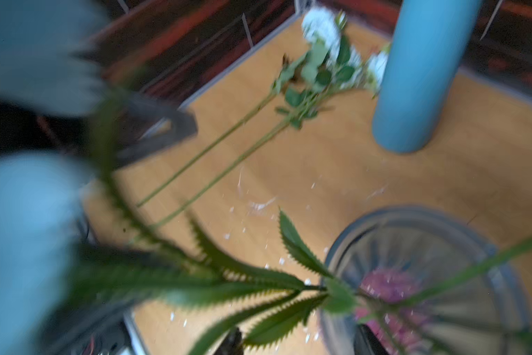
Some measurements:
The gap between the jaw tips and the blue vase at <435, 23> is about 12.2 inches.
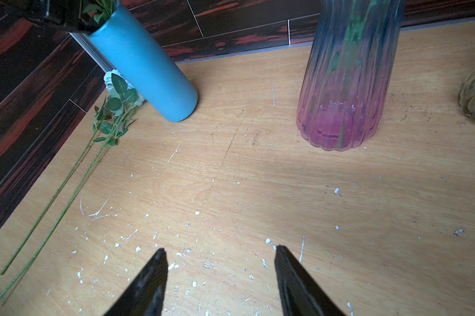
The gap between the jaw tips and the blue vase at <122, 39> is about 12.9 inches.
